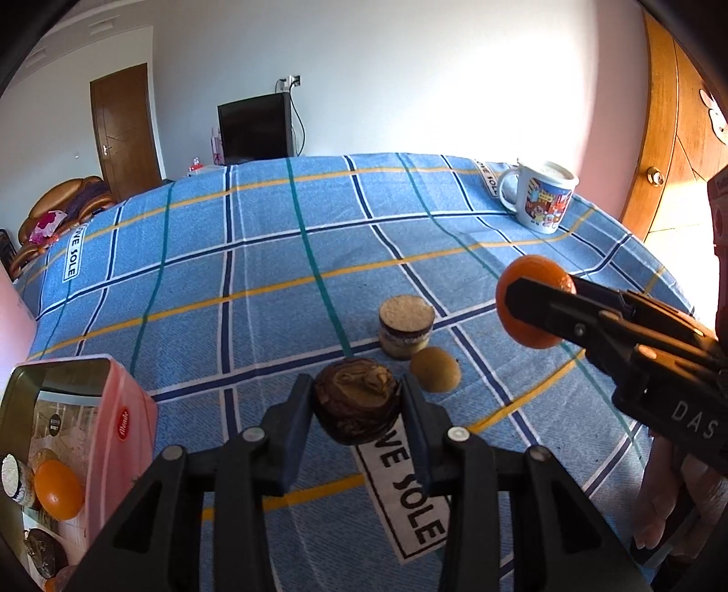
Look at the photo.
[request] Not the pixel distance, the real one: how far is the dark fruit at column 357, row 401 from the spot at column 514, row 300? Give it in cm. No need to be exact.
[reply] 8 cm.
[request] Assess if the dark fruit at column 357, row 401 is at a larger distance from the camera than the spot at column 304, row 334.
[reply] No.
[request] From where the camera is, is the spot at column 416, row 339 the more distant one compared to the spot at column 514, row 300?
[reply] Yes.
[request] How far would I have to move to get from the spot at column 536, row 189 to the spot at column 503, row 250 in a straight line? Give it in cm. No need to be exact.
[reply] 13 cm.
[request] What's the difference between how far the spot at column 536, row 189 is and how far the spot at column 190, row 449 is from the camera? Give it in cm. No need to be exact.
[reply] 17 cm.
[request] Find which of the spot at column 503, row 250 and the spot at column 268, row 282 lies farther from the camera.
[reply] The spot at column 503, row 250.
